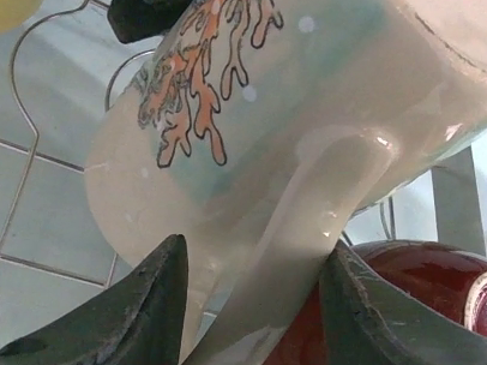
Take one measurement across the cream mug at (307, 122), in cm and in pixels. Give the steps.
Physical size ≈ 6.8 cm
Edge pixels: (193, 5), (380, 198)
Apparent size = sqrt((380 - 193)^2 + (198 - 5)^2) = 269 px
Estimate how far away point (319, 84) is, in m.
0.105
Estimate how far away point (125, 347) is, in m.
0.074
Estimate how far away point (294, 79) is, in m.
0.107
